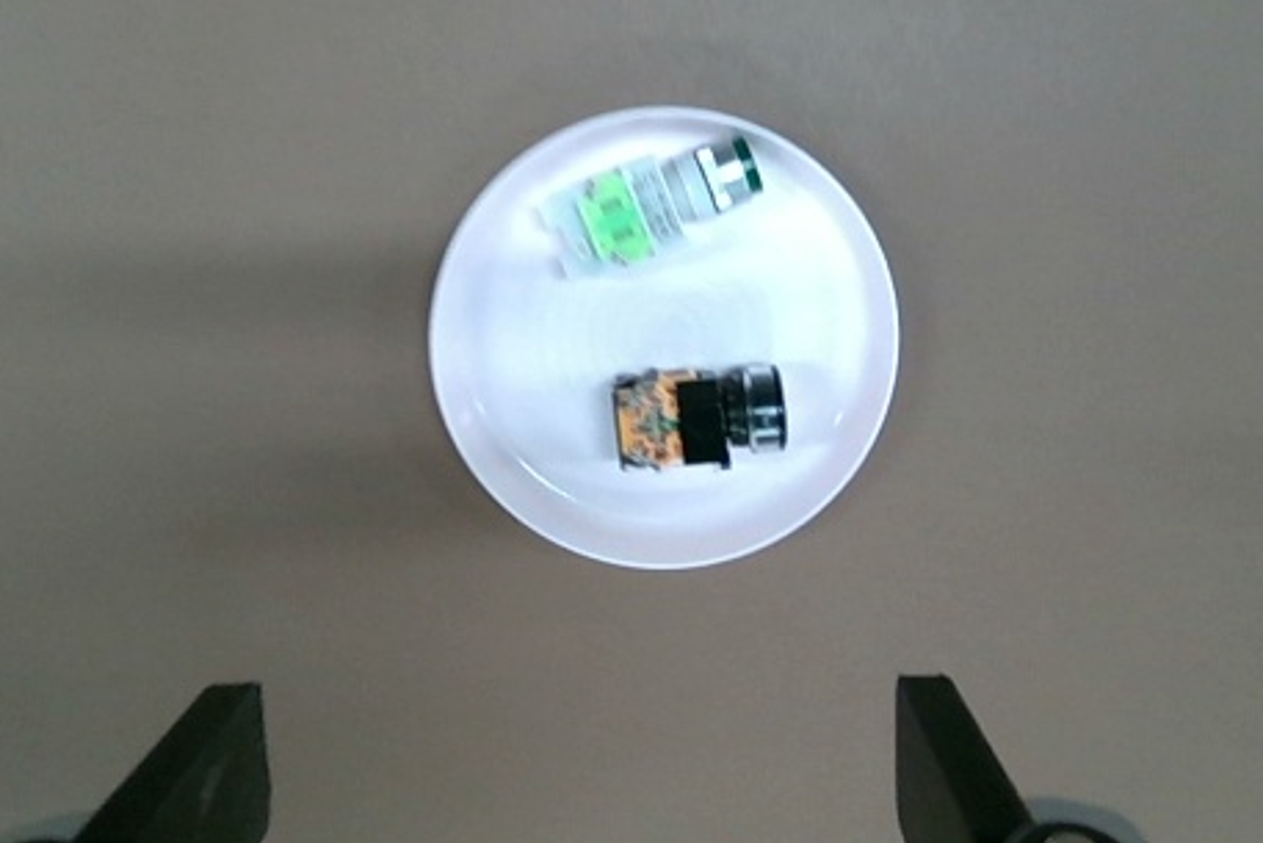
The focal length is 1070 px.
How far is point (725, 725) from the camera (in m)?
0.468
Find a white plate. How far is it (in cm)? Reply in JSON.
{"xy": [783, 283], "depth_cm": 43.6}
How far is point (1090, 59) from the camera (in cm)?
42.6
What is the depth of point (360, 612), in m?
0.456
